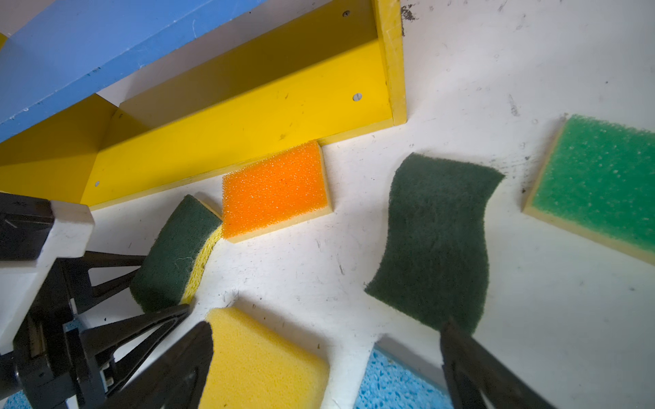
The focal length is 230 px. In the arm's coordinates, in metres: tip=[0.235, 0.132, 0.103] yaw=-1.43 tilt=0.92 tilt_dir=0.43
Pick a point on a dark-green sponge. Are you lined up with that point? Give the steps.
Dark-green sponge: at (431, 280)
Where the gripper would land if it went straight down: (370, 322)
Error right in the image ≈ 0.046 m
Error up in the image ≈ 0.025 m
Image right, in the arm's axes = (cos(yaw), sin(yaw)) = (cos(-1.43), sin(-1.43)) = (0.140, -0.990)
Image up, in the arm's axes = (-sin(yaw), cos(yaw)) = (0.990, 0.140)
Move = error right × image right + error up × image up = 0.046 × (0.140, -0.990) + 0.025 × (0.990, 0.140) = (0.031, -0.042) m
New position = tip + move = (0.235, 0.132) + (0.031, -0.042) = (0.266, 0.090) m
Length of the move = √(0.031² + (-0.042)²) = 0.052 m
Lined up (within 0.02 m)? 0.052 ≥ 0.02, so no
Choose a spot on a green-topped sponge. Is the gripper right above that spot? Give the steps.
Green-topped sponge: at (592, 195)
Where the gripper would land if it went straight down: (370, 322)
Error right in the image ≈ 0.144 m
Error up in the image ≈ 0.068 m
Image right, in the arm's axes = (cos(yaw), sin(yaw)) = (cos(-1.43), sin(-1.43)) = (0.140, -0.990)
Image up, in the arm's axes = (-sin(yaw), cos(yaw)) = (0.990, 0.140)
Move = error right × image right + error up × image up = 0.144 × (0.140, -0.990) + 0.068 × (0.990, 0.140) = (0.087, -0.133) m
New position = tip + move = (0.235, 0.132) + (0.087, -0.133) = (0.322, -0.001) m
Length of the move = √(0.087² + (-0.133)²) = 0.159 m
Lined up (within 0.02 m)? 0.159 ≥ 0.02, so no
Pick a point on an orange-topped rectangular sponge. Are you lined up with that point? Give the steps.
Orange-topped rectangular sponge: at (276, 193)
Where the gripper would land if it went straight down: (370, 322)
Error right in the image ≈ -0.081 m
Error up in the image ≈ 0.104 m
Image right, in the arm's axes = (cos(yaw), sin(yaw)) = (cos(-1.43), sin(-1.43)) = (0.140, -0.990)
Image up, in the arm's axes = (-sin(yaw), cos(yaw)) = (0.990, 0.140)
Move = error right × image right + error up × image up = -0.081 × (0.140, -0.990) + 0.104 × (0.990, 0.140) = (0.092, 0.095) m
New position = tip + move = (0.235, 0.132) + (0.092, 0.095) = (0.327, 0.227) m
Length of the move = √(0.092² + 0.095²) = 0.132 m
Lined up (within 0.02 m)? 0.132 ≥ 0.02, so no
